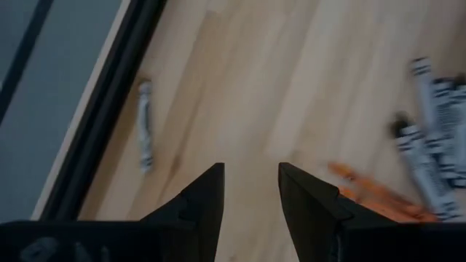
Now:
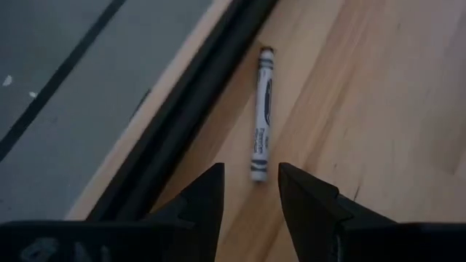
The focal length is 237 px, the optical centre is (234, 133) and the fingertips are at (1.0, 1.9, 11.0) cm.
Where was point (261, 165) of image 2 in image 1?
[147, 161]
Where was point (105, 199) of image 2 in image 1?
[52, 196]
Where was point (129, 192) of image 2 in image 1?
[67, 190]
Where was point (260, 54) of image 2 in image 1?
[138, 86]
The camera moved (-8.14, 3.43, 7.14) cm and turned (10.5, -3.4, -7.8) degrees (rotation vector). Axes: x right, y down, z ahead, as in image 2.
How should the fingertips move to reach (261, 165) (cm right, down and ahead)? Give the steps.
Match in image 1: (147, 161)
Lens distortion: small
With the camera's turn undone = (147, 161) rotated by (-10.5, 3.4, 7.8) degrees = (154, 194)
Parallax in x = 154 - 261 = -107 px
Pixels from centre = 154 - 234 = -80 px
Depth = (focal length * move right - pixels from centre * move ahead) / parallax = (237 * (-8.14) - (-80) * 7.14) / (-107) = (-1929.18 - (-571.2)) / (-107) = -1357.98 / (-107) = 12.7 cm
Right of the camera = (x - centre x) * depth / focal length = (261 - 234) * 12.7 / 237 = 1.4 cm
Down from the camera = (y - centre y) * depth / focal length = (165 - 133) * 12.7 / 237 = 1.7 cm
Offset = (right, down, depth) - fingertips = (1.4, 1.7, 12.7) - (1.0, 1.9, 11.0) = (0.4, -0.2, 1.7) cm
If I closed now, would that point be between the fingertips? no
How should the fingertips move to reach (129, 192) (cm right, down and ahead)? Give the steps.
Match in image 1: (67, 190)
Lens distortion: too large to triangulate
Depth by eye ~ 11.2 cm
Right of the camera = (x - centre x) * depth / focal length = (129 - 234) * 11.2 / 237 = -5.0 cm
Down from the camera = (y - centre y) * depth / focal length = (192 - 133) * 11.2 / 237 = 2.8 cm
Offset = (right, down, depth) - fingertips = (-5.0, 2.8, 11.2) - (1.0, 1.9, 11.0) = (-6.0, 0.9, 0.2) cm
If I closed now, would that point be between the fingertips? no
